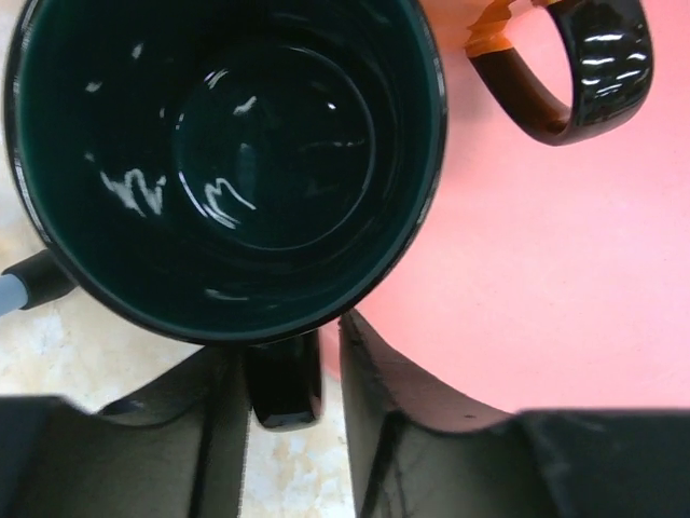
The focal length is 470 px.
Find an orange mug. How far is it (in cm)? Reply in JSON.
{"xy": [603, 27], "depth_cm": 8.9}
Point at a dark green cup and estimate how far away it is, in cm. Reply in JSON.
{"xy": [224, 124], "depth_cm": 15.3}
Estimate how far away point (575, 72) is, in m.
0.09
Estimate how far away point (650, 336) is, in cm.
17.2
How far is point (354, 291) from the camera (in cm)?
9.4
